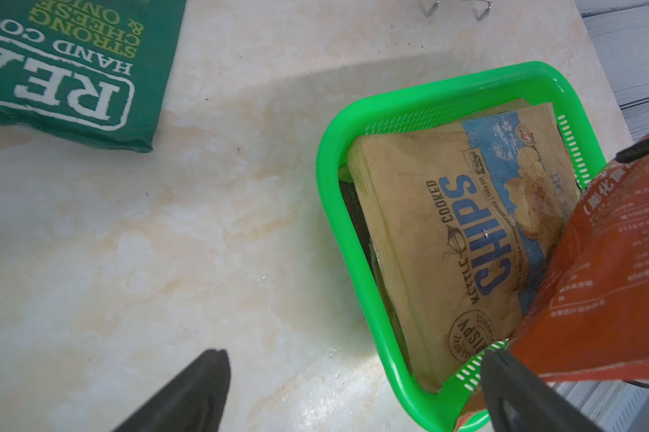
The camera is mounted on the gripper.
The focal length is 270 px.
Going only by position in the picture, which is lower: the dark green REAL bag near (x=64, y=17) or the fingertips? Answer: The fingertips
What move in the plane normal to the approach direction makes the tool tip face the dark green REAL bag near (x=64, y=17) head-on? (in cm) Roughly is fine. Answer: 23 cm to the left, 11 cm up
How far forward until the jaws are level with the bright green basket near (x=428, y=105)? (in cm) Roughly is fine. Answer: About 21 cm
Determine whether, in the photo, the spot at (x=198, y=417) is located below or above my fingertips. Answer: Below
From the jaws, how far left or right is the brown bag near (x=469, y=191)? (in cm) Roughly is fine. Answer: 12 cm to the right
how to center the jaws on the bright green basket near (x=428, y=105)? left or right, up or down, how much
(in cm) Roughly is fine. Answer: 8 cm to the right, 5 cm up
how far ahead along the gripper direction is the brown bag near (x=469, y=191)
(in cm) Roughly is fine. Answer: About 17 cm
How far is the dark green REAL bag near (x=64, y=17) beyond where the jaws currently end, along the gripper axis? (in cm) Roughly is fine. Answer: About 21 cm
